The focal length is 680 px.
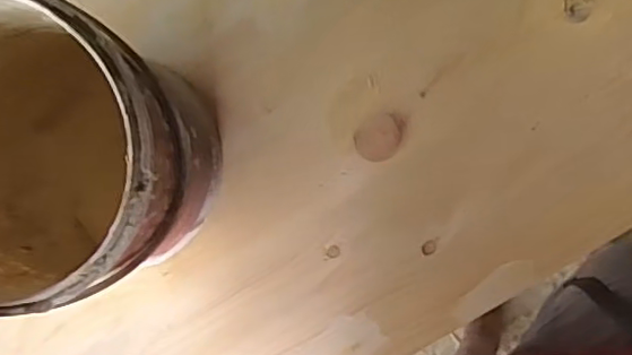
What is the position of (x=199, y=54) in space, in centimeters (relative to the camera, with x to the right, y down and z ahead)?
(-9.2, -9.7, 56.8)

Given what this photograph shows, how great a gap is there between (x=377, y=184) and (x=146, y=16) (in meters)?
0.230

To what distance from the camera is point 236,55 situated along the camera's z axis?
0.568 metres

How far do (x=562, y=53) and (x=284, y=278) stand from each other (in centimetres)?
28.6

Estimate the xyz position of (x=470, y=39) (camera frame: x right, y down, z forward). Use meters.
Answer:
(0.124, -0.108, 0.550)

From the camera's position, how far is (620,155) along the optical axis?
0.534 metres

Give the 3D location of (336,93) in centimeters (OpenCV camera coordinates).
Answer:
(1.8, -6.6, 55.9)

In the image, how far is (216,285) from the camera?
0.568 metres

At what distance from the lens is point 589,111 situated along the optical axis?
21.16 inches

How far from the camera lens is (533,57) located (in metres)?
0.544

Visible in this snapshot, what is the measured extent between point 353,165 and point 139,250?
192 millimetres

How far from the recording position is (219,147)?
0.565m

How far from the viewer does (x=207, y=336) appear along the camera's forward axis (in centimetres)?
56.6

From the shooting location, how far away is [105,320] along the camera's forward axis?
58.0cm

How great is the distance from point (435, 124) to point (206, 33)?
19.9 centimetres

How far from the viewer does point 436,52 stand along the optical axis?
0.554 m

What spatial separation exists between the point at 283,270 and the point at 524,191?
20.6 cm
